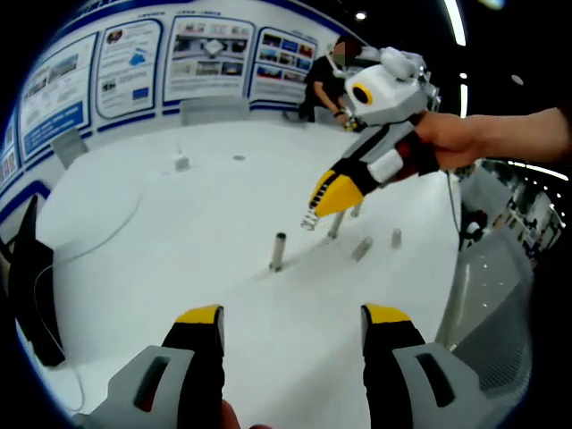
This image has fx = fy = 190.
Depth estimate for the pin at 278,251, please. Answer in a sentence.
It's 214 mm away.
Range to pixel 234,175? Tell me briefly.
425 mm from the camera.
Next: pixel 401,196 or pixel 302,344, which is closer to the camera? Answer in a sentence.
It's pixel 302,344.
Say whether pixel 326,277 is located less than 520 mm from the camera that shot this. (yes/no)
yes
